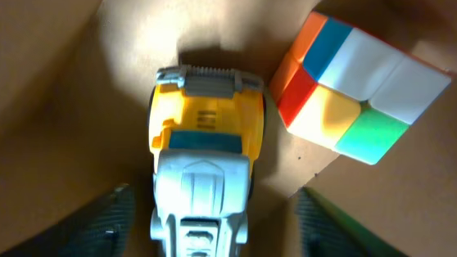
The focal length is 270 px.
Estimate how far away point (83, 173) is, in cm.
16.2
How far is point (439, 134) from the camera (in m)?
0.138
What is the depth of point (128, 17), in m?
0.147
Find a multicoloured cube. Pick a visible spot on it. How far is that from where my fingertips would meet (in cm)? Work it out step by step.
Where the fingertips would meet: pixel (212, 206), depth: about 9.5 cm
Multicoloured cube: pixel (355, 90), depth: about 10.8 cm
Ahead = object depth - fingertip depth = 10.8 - 9.5 = 1.3 cm
Right of the fingertips: about 5.8 cm
Down from the fingertips: about -4.2 cm
Distance = sqrt(ahead^2 + right^2 + down^2) = sqrt(1.3^2 + 5.8^2 + (-4.2)^2) = 7.3 cm
